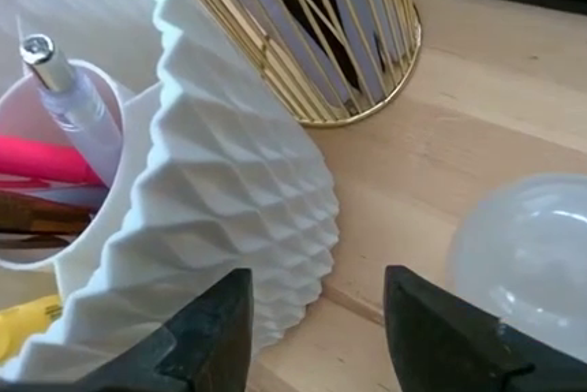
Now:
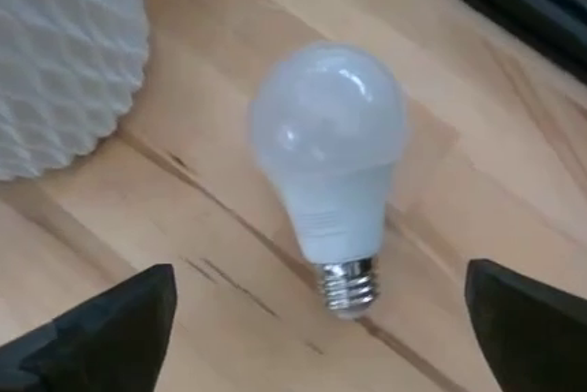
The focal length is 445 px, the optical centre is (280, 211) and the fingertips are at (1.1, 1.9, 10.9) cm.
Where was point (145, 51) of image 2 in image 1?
[335, 205]
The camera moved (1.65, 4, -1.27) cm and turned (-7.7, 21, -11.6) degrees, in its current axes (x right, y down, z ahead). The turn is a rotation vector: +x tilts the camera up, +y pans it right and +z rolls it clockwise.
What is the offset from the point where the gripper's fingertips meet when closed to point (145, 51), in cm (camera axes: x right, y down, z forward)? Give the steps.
Match in image 1: (335, 205)
Lens distortion: small
Without the rotation = (335, 205) rotated by (7.7, -21, 11.6) degrees = (176, 138)
Disparity in y = 138 − 51 = 87 px
Pixels from centre = 138 − 211 = -73 px
Depth = (focal length × move down − pixels from centre × move ahead) ÷ disparity = (445 × 4 − (-73) × (-1.27)) ÷ 87 = (1780 − 92.71) ÷ 87 = 1687.29 ÷ 87 = 19.4 cm
Right of the camera = (x − centre x) × depth ÷ focal length = (145 − 280) × 19.4 ÷ 445 = -5.9 cm
Down from the camera = (y − centre y) × depth ÷ focal length = (51 − 211) × 19.4 ÷ 445 = -7.0 cm
From the fingertips = (right, down, depth) − fingertips = (-5.9, -7.0, 19.4) − (1.1, 1.9, 10.9) = (-7.0, -8.9, 8.5) cm
If I closed now, would that point be between the fingertips? no
